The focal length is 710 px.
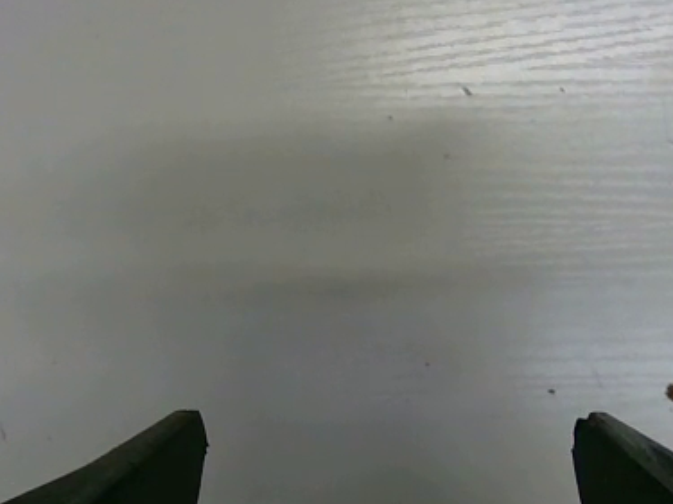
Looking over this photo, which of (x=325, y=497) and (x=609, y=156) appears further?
(x=325, y=497)

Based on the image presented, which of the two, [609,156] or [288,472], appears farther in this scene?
[288,472]

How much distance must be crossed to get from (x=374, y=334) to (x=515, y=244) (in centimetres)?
5.4

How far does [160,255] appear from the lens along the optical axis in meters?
0.235

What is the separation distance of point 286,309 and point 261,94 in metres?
0.067

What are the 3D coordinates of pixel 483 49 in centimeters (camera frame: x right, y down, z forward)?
(4.4, -6.0, 21.1)

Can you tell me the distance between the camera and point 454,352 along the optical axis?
228 millimetres

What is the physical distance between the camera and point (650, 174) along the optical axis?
0.211 m

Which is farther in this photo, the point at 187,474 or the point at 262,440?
the point at 262,440

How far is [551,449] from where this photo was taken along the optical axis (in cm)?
23.0

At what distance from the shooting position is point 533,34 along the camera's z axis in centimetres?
20.9

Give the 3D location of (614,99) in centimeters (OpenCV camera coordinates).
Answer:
(8.3, -4.6, 20.9)

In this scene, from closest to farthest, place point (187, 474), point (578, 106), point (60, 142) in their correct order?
point (187, 474), point (578, 106), point (60, 142)

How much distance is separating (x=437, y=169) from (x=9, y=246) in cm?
14.1

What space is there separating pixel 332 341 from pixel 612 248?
3.72 inches

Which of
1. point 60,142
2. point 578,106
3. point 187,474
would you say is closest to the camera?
point 187,474

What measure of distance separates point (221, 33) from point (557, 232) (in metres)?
0.118

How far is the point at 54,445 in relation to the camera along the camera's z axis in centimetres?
25.2

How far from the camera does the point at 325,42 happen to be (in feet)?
0.712

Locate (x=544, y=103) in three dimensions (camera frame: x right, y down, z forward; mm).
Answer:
(63, -45, 212)

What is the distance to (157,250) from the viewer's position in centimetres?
23.4

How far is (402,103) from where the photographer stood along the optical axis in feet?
0.712

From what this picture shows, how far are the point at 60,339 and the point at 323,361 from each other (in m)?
0.089
